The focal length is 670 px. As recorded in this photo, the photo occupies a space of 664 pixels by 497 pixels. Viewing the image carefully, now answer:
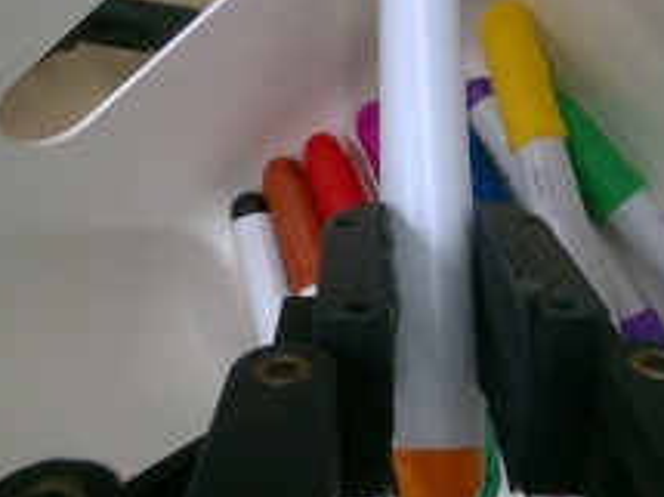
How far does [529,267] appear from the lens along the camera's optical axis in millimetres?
83

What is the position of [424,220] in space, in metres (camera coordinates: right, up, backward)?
(0.015, 0.005, -0.108)

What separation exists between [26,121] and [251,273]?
0.121 meters

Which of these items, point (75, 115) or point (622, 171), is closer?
point (622, 171)

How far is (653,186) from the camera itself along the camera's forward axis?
0.197 m

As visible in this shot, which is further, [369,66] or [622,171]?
[369,66]

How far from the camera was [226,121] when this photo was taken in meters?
0.202

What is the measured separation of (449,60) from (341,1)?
0.080 metres

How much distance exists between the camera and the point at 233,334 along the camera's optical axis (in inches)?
9.25

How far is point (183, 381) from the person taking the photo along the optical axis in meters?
0.225

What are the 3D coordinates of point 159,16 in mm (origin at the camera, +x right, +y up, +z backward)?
(-62, 84, -241)

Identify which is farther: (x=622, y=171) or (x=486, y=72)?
(x=486, y=72)

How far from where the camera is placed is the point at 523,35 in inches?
7.58

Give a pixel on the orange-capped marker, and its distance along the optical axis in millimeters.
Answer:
(421,165), 111 millimeters

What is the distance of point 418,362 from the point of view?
10.1cm

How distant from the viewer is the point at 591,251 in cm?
18.7

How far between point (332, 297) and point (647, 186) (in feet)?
0.495

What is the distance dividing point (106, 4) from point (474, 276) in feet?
0.605
